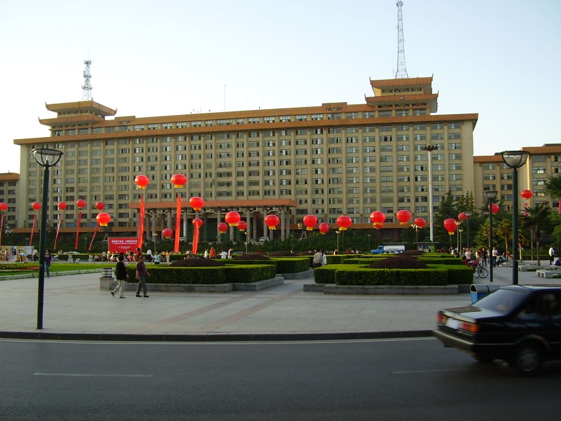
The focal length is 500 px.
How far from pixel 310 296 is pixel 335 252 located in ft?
97.4

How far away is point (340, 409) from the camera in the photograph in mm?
5781

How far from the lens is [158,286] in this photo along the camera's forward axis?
2025 centimetres

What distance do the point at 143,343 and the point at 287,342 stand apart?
292 centimetres

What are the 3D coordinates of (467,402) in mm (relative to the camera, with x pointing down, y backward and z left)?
(2296, -6023, -2237)

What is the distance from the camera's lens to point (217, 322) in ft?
40.4

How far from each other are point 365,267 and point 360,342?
10.4 m

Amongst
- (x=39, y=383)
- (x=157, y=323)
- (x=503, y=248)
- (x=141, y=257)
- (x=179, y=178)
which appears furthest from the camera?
(x=503, y=248)

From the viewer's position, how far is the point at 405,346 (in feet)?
31.4

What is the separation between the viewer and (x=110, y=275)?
2241 centimetres

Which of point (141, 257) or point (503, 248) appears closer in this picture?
point (141, 257)

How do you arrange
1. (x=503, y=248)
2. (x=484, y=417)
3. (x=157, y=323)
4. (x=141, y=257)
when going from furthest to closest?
(x=503, y=248) > (x=141, y=257) > (x=157, y=323) > (x=484, y=417)

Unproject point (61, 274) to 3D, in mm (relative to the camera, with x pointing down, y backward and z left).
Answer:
(4018, -31719, 13813)

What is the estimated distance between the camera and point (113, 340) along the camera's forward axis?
10.6m

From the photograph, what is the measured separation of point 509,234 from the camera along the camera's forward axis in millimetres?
43625

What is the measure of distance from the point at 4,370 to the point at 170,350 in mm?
2793

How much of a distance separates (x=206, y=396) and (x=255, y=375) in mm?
1232

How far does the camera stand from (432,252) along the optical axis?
41.2 metres

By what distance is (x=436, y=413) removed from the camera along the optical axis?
5.65 metres

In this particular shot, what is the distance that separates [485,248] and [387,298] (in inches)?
1227

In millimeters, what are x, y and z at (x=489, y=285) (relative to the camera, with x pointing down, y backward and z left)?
(1849, -12367, -5130)

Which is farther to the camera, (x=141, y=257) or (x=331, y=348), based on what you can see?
(x=141, y=257)
